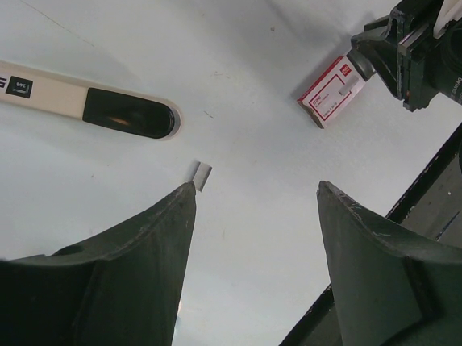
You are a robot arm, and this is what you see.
**Question:** Does the box near (x=339, y=84) fit in 1 inch of space side to side? Answer yes or no.
**Answer:** No

